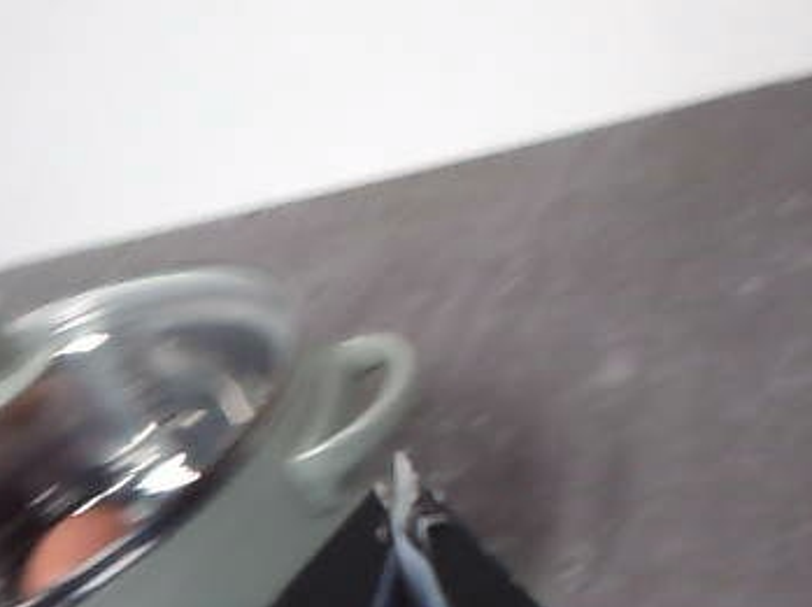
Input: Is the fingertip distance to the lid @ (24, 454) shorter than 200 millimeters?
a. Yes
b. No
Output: b
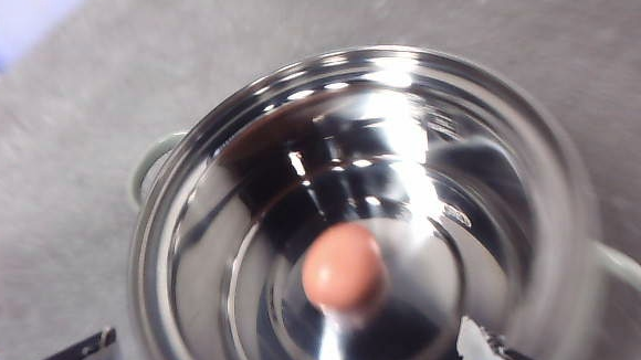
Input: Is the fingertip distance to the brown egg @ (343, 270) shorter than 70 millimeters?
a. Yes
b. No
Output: b
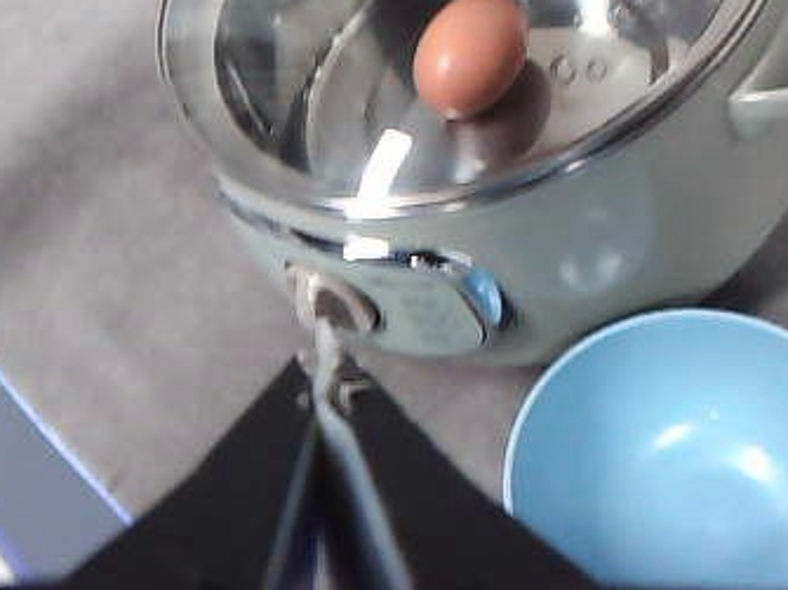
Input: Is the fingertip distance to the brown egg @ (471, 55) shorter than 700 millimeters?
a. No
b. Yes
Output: b
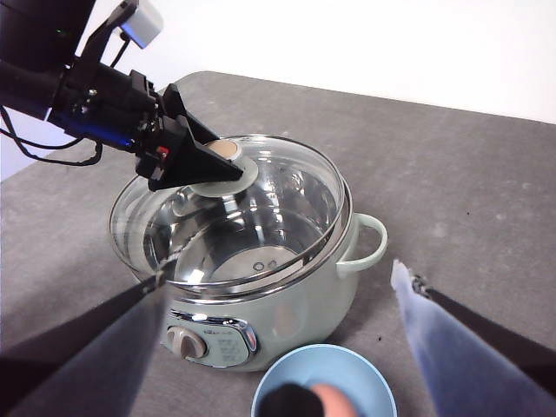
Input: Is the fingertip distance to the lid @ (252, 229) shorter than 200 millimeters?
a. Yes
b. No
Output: b
